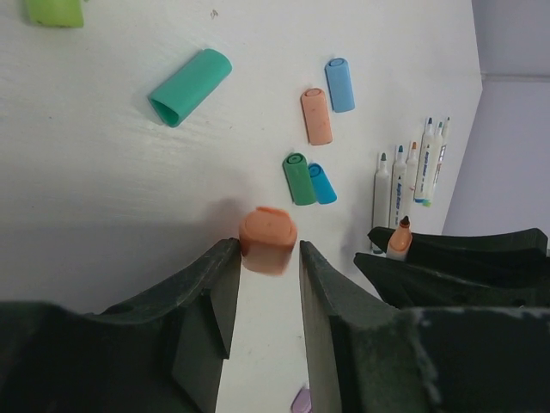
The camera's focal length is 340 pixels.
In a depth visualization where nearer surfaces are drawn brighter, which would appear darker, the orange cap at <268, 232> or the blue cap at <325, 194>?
the blue cap
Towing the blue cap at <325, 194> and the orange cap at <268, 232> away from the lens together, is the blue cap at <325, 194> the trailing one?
no
